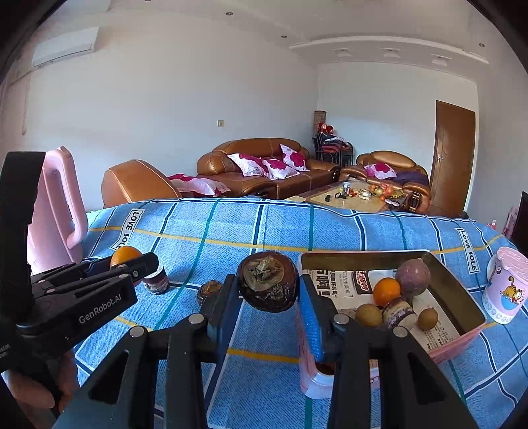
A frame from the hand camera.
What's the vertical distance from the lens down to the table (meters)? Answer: 0.170m
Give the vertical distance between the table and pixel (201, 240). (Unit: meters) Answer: 0.026m
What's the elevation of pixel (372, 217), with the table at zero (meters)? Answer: 0.054m
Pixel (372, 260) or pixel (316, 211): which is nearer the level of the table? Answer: pixel (372, 260)
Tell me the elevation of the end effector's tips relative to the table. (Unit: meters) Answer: 0.081m
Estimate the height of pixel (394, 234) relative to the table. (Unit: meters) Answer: 0.040m
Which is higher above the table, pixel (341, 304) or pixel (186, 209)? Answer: pixel (186, 209)
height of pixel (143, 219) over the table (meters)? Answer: 0.046m
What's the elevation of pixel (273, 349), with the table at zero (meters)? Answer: 0.000m
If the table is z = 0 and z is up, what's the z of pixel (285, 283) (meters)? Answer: 0.094m
